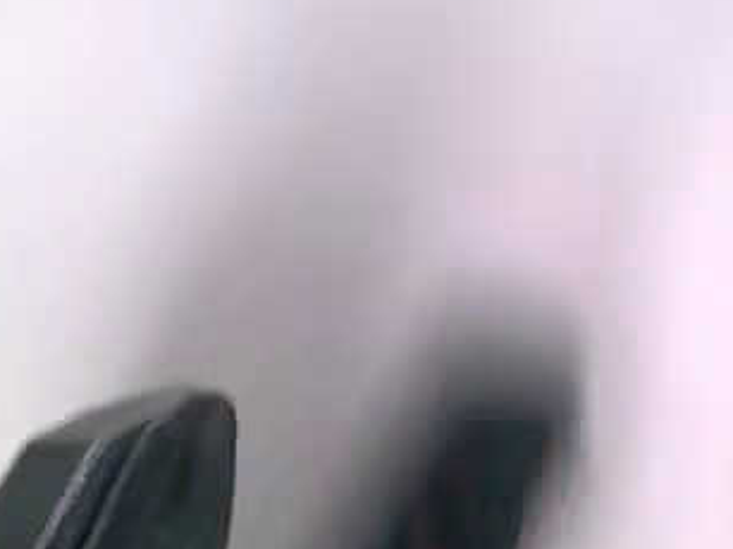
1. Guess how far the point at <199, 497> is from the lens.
approximately 9 cm
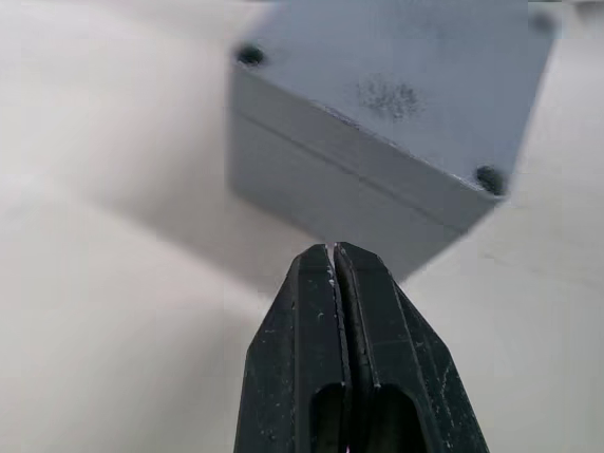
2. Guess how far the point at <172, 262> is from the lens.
approximately 14 cm
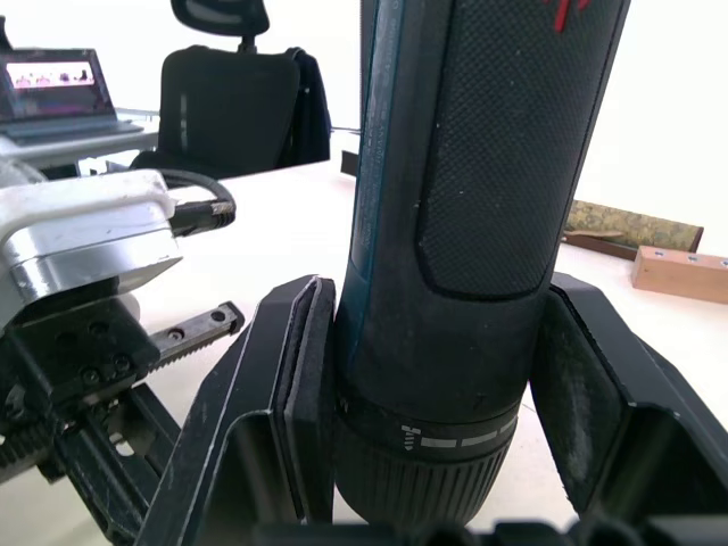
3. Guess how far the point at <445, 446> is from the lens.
approximately 8 cm
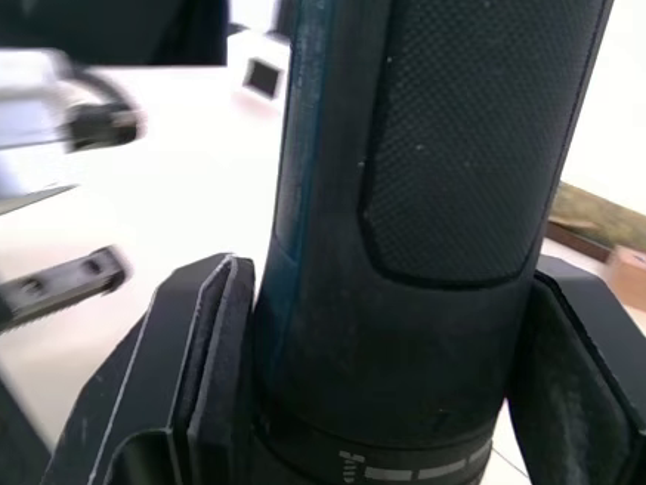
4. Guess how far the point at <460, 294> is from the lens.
approximately 7 cm
